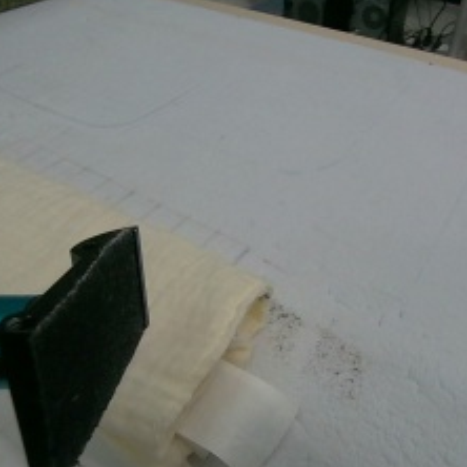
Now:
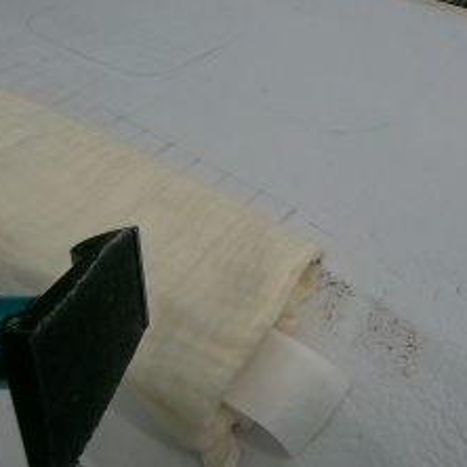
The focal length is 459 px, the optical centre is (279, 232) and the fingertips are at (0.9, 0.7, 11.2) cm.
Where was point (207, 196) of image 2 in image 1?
[164, 241]
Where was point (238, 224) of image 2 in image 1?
[192, 265]
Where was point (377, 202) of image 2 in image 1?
[326, 237]
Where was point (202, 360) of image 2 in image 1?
[155, 396]
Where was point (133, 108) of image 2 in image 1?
[97, 159]
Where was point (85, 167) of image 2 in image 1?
[48, 219]
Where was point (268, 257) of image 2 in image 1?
[217, 295]
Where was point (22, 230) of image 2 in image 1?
out of view
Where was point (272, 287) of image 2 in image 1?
[219, 323]
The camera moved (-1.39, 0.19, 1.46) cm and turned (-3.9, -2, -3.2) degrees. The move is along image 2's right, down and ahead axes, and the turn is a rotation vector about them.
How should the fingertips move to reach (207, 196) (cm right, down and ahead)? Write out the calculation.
Match in image 1: (164, 241)
Lens distortion: small
Corrected for the turn = (164, 241) rotated by (3.9, 2, 3.2) degrees = (181, 204)
Parallax in x = 181 - 207 = -26 px
Pixels from centre = 181 - 279 = -98 px
Depth = (focal length * move right - pixels from centre * move ahead) / parallax = (459 * (-1.39) - (-98) * 1.46) / (-26) = (-638.01 - (-143.08)) / (-26) = -494.93 / (-26) = 19.0 cm
Right of the camera = (x - centre x) * depth / focal length = (207 - 279) * 19.0 / 459 = -3.0 cm
Down from the camera = (y - centre y) * depth / focal length = (196 - 232) * 19.0 / 459 = -1.5 cm
From the fingertips = (right, down, depth) - fingertips = (-3.0, -1.5, 19.0) - (0.9, 0.7, 11.2) = (-3.9, -2.2, 7.8) cm
Would closing now pinch that exact spot? no
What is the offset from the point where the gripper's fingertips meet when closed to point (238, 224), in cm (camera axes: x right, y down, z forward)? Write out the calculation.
Match in image 1: (192, 265)
Lens distortion: small
Corrected for the turn = (192, 265) rotated by (3.9, 2, 3.2) degrees = (208, 229)
Parallax in x = 208 - 238 = -30 px
Pixels from centre = 208 - 279 = -71 px
Depth = (focal length * move right - pixels from centre * move ahead) / parallax = (459 * (-1.39) - (-71) * 1.46) / (-30) = (-638.01 - (-103.66)) / (-30) = -534.35 / (-30) = 17.8 cm
Right of the camera = (x - centre x) * depth / focal length = (238 - 279) * 17.8 / 459 = -1.6 cm
Down from the camera = (y - centre y) * depth / focal length = (224 - 232) * 17.8 / 459 = -0.3 cm
From the fingertips = (right, down, depth) - fingertips = (-1.6, -0.3, 17.8) - (0.9, 0.7, 11.2) = (-2.5, -1.0, 6.6) cm
Would closing now pinch that exact spot? no
